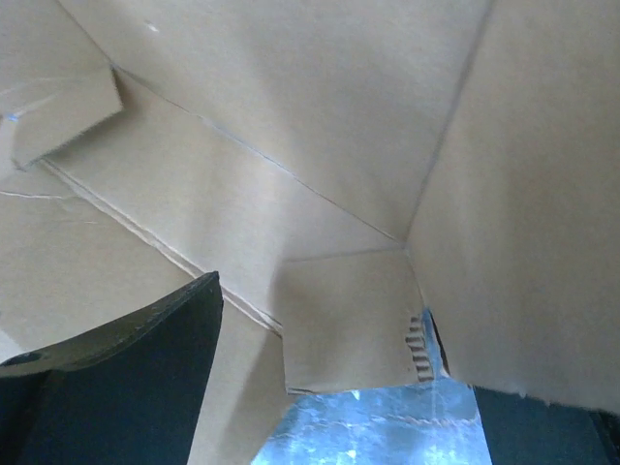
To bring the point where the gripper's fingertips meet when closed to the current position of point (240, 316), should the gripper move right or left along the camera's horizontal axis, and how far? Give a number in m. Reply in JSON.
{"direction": "left", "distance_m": 0.041}

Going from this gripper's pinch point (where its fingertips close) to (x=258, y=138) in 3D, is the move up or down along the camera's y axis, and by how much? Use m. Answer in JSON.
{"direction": "up", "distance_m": 0.059}

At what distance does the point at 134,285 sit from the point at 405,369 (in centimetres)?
12.8

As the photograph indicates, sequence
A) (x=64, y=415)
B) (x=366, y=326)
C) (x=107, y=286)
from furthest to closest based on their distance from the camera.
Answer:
(x=107, y=286) > (x=366, y=326) > (x=64, y=415)

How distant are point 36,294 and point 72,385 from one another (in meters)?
0.166

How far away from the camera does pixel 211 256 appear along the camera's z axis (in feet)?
0.649

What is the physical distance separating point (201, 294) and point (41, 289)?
12.5cm

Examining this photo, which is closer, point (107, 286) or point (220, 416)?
point (220, 416)

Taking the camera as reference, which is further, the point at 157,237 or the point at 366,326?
the point at 157,237

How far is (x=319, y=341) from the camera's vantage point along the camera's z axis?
0.179 metres

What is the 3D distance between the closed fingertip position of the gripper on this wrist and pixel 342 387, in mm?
52

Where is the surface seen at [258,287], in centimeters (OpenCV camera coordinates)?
(-2.3, 2.5, 19.1)

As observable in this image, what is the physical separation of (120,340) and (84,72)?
0.645 ft

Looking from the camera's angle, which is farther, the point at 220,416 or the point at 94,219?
the point at 94,219

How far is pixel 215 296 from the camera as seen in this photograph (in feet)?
0.465

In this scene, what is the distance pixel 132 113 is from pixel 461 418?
0.702ft

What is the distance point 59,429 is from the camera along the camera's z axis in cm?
6.7

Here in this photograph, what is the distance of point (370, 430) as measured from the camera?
0.172 m

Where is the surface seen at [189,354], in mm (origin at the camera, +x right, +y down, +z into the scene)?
(-33, 34, 118)

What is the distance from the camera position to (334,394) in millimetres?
177

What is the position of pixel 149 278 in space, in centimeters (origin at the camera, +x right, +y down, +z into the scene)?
(-7.4, 2.1, 20.0)

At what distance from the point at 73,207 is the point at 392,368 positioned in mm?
173

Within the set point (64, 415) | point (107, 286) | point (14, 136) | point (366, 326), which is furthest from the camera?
point (14, 136)

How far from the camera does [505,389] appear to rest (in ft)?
0.331

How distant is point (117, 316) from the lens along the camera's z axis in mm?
198

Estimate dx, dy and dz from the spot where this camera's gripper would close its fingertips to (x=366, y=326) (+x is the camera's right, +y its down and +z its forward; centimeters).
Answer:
(1.4, 2.3, 2.8)

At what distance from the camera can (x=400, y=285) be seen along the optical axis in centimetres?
17.8
